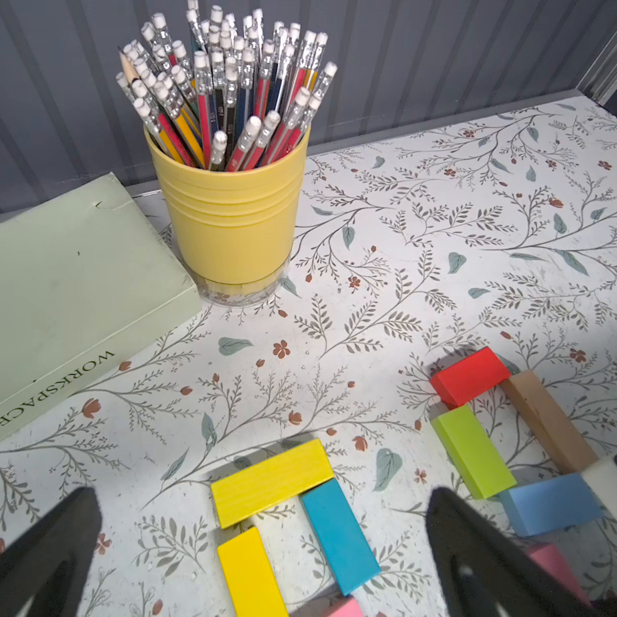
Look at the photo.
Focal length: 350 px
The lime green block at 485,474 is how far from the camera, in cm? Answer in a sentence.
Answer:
The z-distance from the camera to the lime green block at 485,474 is 26.0 cm.
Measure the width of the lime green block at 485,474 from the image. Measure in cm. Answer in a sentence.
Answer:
The lime green block at 485,474 has a width of 3.4 cm.
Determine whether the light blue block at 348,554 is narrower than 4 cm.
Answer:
yes
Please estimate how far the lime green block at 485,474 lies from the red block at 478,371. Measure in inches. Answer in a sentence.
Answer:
The distance from the lime green block at 485,474 to the red block at 478,371 is 3.1 in.
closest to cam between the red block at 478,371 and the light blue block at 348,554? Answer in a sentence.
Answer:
Comparing how far the red block at 478,371 and the light blue block at 348,554 are from the camera, the nearer is the light blue block.
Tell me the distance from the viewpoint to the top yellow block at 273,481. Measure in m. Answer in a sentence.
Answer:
The top yellow block at 273,481 sits 0.257 m from the camera.
